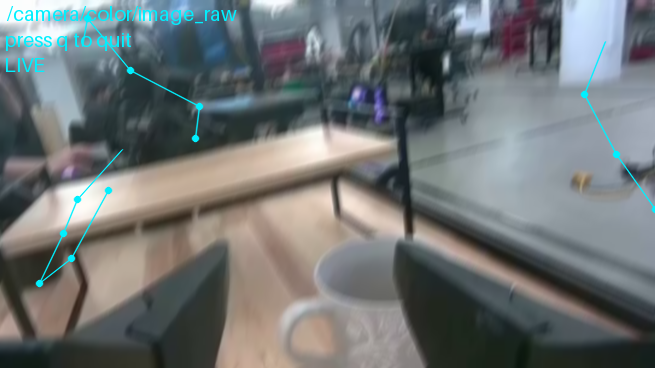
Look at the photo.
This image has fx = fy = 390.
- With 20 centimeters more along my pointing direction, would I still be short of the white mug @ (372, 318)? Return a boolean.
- false
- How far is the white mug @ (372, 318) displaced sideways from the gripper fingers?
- 5.3 centimeters right
